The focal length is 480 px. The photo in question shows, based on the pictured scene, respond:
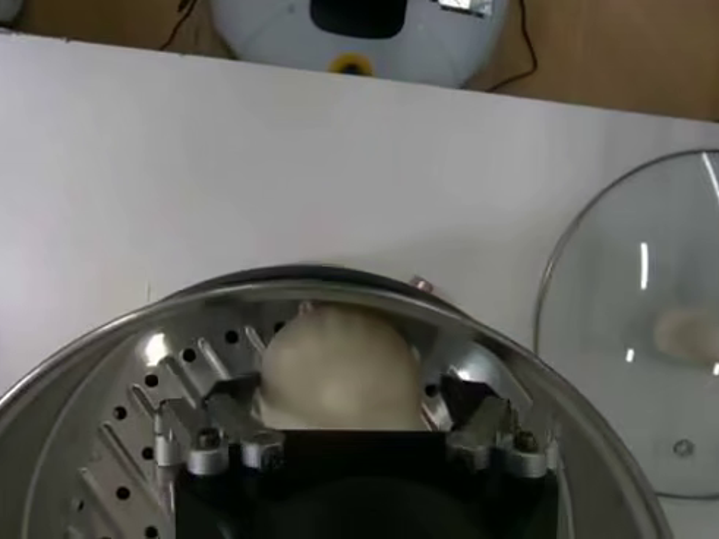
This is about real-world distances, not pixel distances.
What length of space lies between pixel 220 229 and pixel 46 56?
19.0cm

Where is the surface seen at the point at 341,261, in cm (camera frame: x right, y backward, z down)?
(-1.5, -38.7, -0.7)

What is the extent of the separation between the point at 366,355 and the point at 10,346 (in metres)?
0.31

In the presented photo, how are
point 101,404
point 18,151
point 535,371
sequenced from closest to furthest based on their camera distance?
point 535,371
point 101,404
point 18,151

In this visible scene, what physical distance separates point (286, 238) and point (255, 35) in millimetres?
643

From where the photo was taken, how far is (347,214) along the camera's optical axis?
386 millimetres

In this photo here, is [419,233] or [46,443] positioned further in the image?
[419,233]

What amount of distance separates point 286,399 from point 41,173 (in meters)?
0.29

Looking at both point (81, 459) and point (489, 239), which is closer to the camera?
point (81, 459)

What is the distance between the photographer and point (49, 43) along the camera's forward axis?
35.5 centimetres

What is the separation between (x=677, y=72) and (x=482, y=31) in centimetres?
54.0

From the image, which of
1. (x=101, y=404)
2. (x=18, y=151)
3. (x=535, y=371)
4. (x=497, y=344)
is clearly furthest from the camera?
(x=18, y=151)

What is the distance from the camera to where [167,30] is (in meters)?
1.00

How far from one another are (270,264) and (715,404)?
39.1 centimetres

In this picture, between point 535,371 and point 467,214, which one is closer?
point 535,371

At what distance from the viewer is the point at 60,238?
0.36 meters

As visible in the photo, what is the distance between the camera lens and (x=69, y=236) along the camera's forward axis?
0.36 meters

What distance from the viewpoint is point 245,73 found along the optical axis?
37.4cm

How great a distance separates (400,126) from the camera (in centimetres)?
38.8

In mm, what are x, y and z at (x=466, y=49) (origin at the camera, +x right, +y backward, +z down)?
(200, -917, -415)

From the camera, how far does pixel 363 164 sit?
38.6 centimetres

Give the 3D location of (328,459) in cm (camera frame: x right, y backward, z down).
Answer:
(-1.0, -14.7, 5.8)

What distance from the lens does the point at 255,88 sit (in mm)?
375
